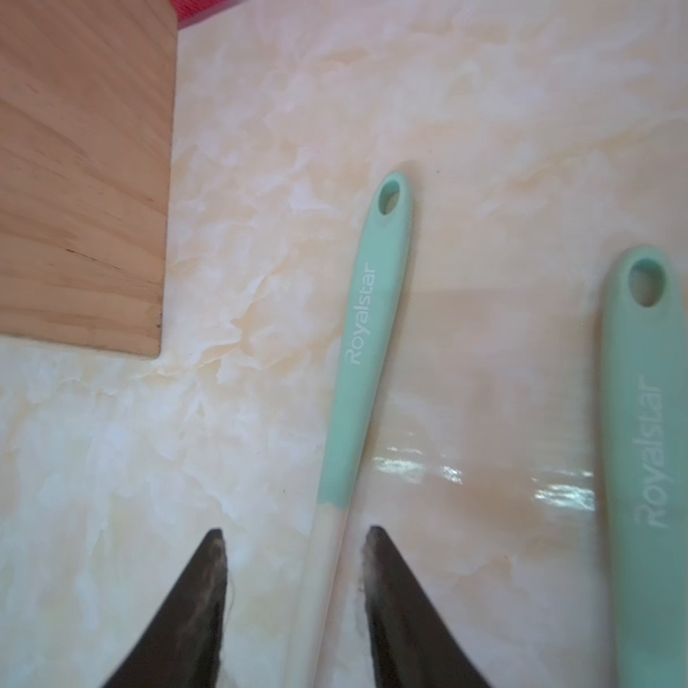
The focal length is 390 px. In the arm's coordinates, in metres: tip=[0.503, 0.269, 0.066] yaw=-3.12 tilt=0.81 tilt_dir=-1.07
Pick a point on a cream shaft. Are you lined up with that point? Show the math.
Cream shaft: pixel (318, 585)
Spot straight below the gripper: (348, 515)
Error right in the picture ≈ -0.012 m
Error up in the picture ≈ -0.023 m
Picture right, in the arm's axes = (cos(yaw), sin(yaw)) = (cos(-3.12), sin(-3.12)) = (-1.000, -0.022)
Picture up, in the arm's axes = (-sin(yaw), cos(yaw)) = (0.022, -1.000)
Move = error right × picture right + error up × picture up = -0.012 × (-1.000, -0.022) + (-0.023) × (0.022, -1.000) = (0.011, 0.023) m
New position = tip + move = (0.503, 0.269) + (0.011, 0.023) = (0.514, 0.292) m
Distance to move = √(0.011² + 0.023²) = 0.025 m
Lined up (within 0.02 m)? 0.025 ≥ 0.02, so no
